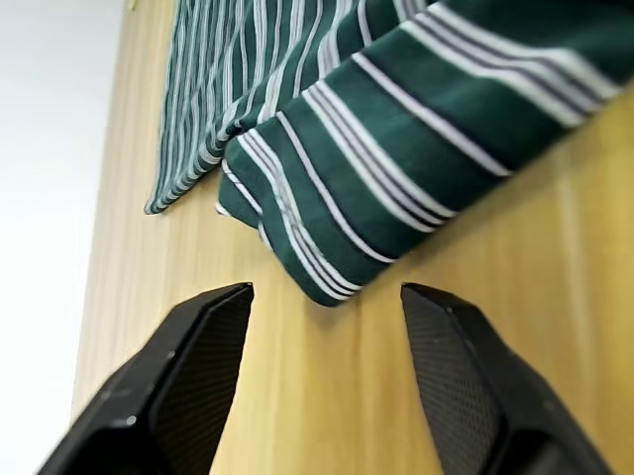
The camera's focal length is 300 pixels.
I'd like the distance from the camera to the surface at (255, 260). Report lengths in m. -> 0.180
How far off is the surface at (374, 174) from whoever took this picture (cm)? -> 9.7
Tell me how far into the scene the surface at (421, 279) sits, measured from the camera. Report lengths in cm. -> 10.3
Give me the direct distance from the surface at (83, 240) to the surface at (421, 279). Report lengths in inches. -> 28.0
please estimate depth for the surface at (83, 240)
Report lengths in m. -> 0.596
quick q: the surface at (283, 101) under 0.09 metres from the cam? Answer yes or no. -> no
